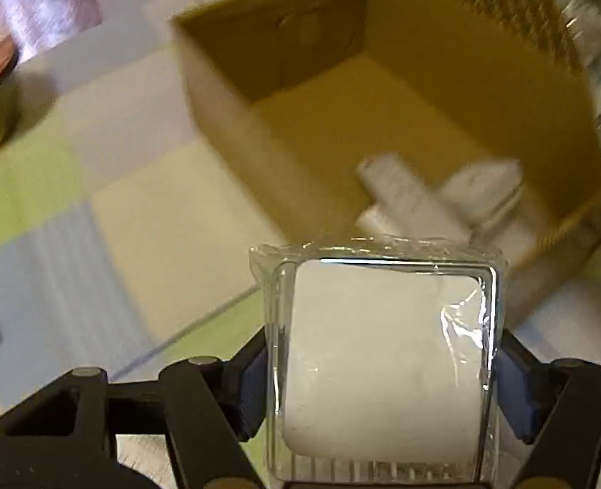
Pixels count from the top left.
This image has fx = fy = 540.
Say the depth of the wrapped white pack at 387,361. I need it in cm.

13.3 centimeters

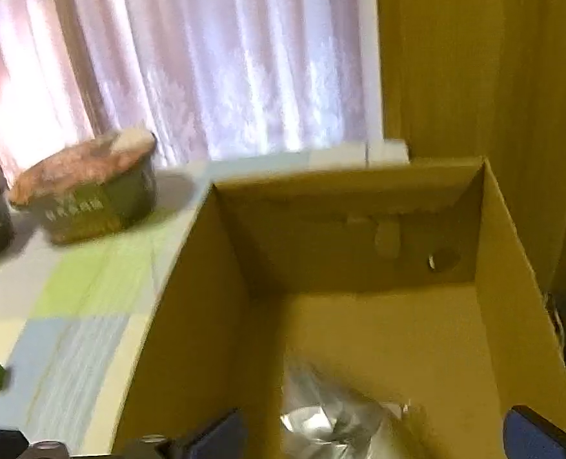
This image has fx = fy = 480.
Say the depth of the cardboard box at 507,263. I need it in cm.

28.7 centimeters

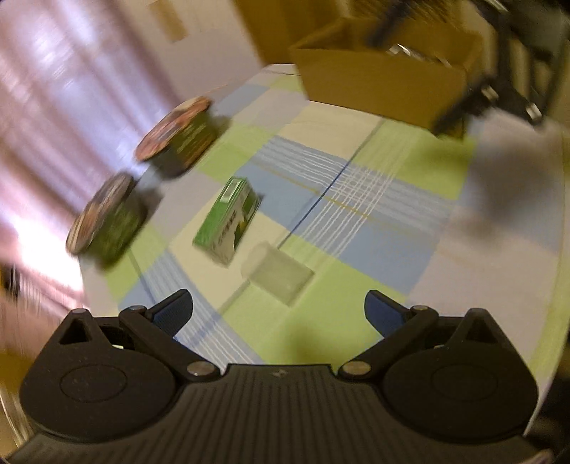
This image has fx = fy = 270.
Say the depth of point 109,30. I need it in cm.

85.0 centimeters

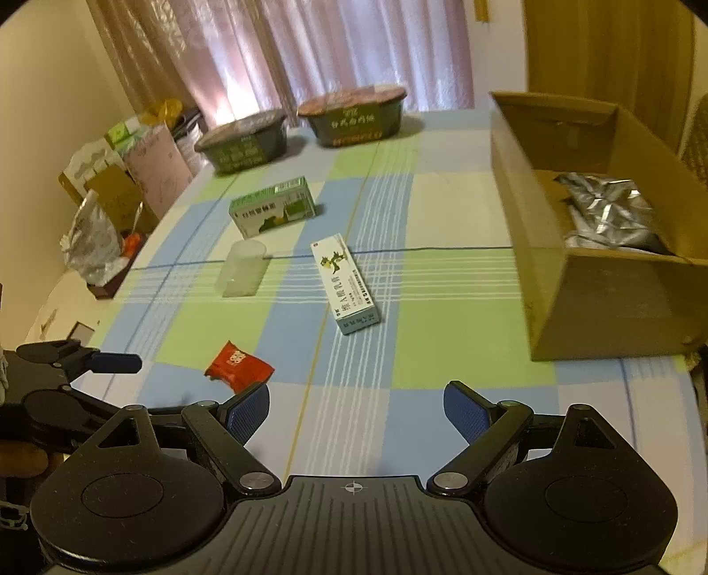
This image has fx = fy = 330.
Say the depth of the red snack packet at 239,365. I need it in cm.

30.9 centimeters

